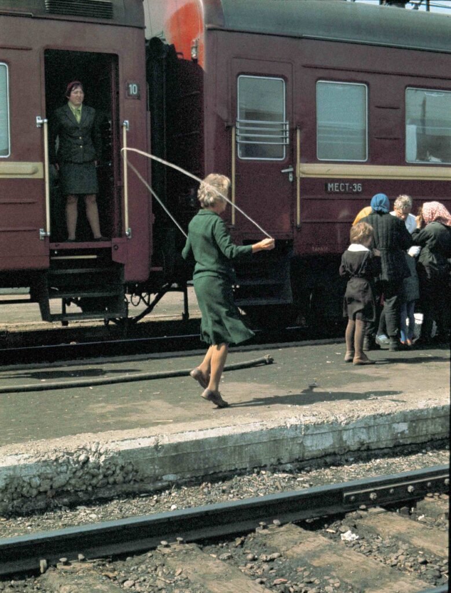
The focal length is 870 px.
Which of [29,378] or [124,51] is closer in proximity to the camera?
[29,378]

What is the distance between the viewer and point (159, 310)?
14.9m

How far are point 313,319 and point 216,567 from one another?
731 centimetres

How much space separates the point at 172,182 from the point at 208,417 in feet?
16.6

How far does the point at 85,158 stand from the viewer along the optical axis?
9164mm

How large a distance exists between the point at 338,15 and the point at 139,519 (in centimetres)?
776

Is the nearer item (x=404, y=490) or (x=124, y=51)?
(x=404, y=490)

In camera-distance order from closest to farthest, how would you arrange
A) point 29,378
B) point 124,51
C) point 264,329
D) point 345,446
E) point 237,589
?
point 237,589 < point 345,446 < point 29,378 < point 124,51 < point 264,329

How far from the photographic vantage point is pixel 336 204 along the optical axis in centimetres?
1044

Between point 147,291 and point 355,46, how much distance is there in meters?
3.86

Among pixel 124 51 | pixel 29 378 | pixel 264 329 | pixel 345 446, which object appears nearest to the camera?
pixel 345 446

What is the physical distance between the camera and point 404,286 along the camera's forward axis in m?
9.29

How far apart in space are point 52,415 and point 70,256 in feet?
11.3

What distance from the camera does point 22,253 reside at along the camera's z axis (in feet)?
28.6

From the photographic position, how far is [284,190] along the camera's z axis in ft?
33.4

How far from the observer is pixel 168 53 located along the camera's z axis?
10250 millimetres

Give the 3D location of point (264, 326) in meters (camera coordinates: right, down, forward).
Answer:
(0.52, 0.41, 11.66)

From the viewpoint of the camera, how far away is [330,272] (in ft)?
35.8

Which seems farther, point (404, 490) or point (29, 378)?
point (29, 378)

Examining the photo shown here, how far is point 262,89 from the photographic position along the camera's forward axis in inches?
393

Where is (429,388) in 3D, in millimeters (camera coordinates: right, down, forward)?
(1611, 730, 6863)

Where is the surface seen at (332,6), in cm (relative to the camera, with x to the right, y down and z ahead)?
(127, -346, 1038)

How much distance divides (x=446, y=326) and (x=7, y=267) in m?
4.69
